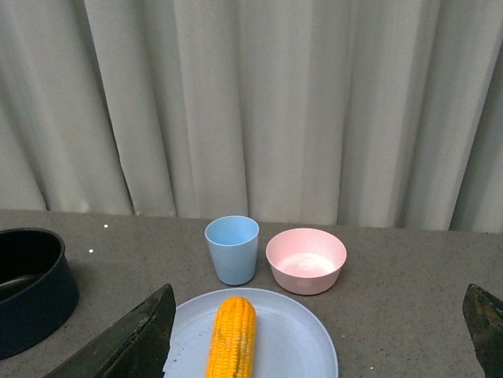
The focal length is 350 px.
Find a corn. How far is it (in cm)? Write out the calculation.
Pixel: (232, 344)
Opposite edges: (208, 357), (252, 363)
Apparent size = sqrt((252 - 208)**2 + (363 - 357)**2) = 44 px
Physical size ~ 4.6 cm
Depth = focal length * physical size / apparent size = 350 * 4.6 / 44 = 36.6 cm
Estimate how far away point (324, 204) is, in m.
0.656
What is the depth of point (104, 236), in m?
0.630
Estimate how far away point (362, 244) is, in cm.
61.6
